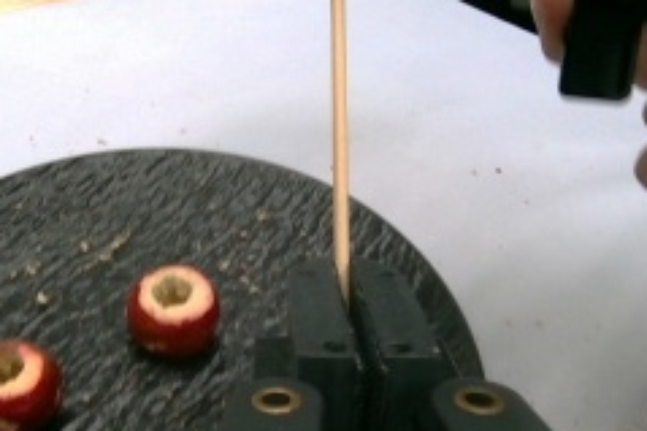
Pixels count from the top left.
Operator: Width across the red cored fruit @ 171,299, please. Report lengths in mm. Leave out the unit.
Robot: 29
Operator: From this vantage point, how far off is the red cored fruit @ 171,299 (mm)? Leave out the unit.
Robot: 199
